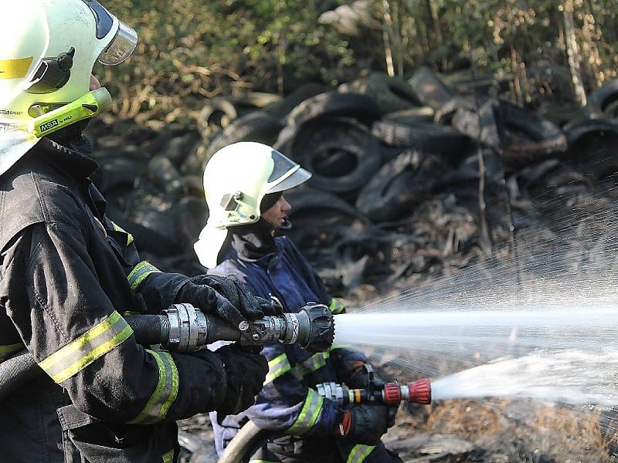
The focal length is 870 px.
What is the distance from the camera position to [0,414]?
7.52 ft

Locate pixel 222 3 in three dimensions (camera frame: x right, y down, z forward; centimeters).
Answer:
(-139, -364, 1382)

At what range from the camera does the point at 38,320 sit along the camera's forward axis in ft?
6.81

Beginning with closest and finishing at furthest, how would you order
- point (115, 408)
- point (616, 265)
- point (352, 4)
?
point (115, 408)
point (616, 265)
point (352, 4)

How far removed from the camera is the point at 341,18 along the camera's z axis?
14695 millimetres

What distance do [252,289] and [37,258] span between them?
4.73 ft

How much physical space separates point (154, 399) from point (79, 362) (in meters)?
0.22

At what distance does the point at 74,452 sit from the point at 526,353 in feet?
8.10

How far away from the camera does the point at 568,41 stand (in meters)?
11.4

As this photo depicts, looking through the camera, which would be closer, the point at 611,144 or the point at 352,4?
the point at 611,144

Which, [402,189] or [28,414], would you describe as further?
[402,189]

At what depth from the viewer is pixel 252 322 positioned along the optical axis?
242cm

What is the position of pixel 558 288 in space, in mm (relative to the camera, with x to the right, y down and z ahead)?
(1326, 305, 4602)

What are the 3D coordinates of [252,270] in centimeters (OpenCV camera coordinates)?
(-23, 16, 357)

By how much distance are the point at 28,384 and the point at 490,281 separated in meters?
4.71

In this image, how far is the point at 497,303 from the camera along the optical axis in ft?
14.0

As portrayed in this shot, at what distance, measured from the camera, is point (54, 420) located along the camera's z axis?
7.45ft

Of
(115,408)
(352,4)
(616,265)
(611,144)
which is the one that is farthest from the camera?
(352,4)

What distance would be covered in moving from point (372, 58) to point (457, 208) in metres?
6.51

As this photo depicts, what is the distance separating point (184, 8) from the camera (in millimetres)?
13273

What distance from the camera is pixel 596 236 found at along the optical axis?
5594 mm

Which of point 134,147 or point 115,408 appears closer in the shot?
point 115,408

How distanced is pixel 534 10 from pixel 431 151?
3.33 metres
